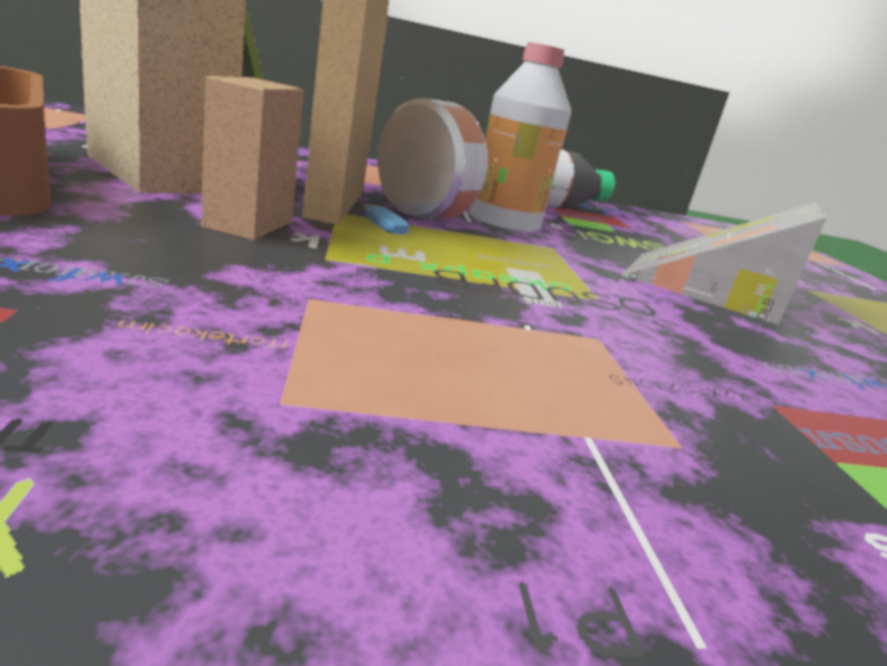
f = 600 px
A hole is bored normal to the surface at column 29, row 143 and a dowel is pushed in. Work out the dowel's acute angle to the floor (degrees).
0

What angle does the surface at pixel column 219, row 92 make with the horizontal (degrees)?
90

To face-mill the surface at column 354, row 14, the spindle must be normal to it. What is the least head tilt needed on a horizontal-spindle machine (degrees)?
0

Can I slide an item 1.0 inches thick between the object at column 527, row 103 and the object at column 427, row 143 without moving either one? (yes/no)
yes

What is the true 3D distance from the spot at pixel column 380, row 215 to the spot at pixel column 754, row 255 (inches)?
9.6

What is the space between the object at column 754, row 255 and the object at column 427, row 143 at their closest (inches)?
4.6

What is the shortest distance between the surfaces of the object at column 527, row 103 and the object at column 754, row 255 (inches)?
3.3

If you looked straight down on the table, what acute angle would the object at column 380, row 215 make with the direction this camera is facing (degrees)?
34

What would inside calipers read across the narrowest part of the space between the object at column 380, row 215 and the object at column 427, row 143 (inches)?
0.6

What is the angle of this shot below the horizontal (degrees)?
24

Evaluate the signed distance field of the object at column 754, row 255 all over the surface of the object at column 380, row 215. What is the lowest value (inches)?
6.0

